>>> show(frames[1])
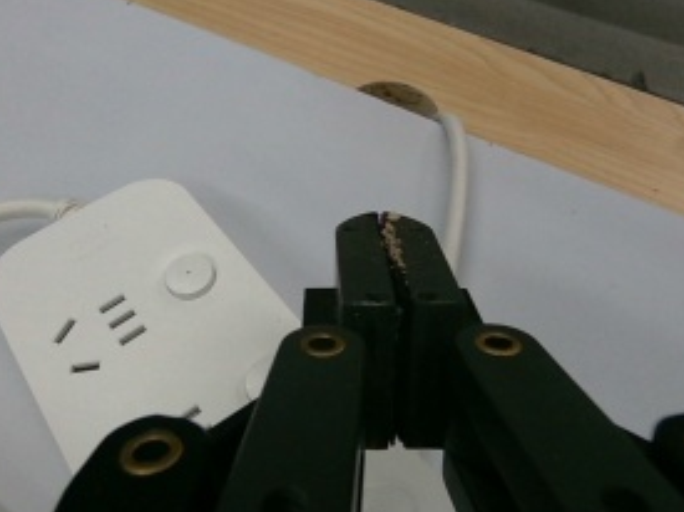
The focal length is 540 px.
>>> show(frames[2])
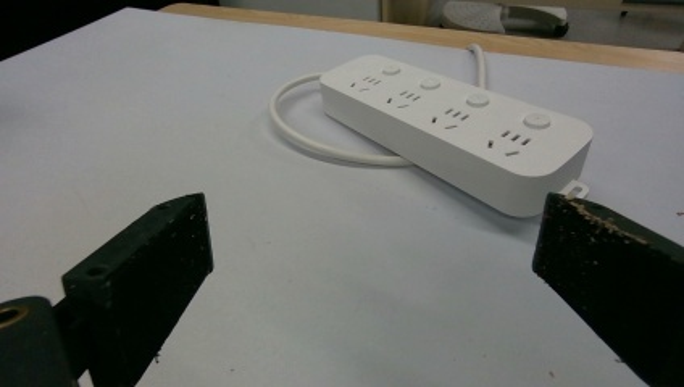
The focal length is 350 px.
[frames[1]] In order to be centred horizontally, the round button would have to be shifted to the right.
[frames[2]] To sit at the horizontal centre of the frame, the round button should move left.
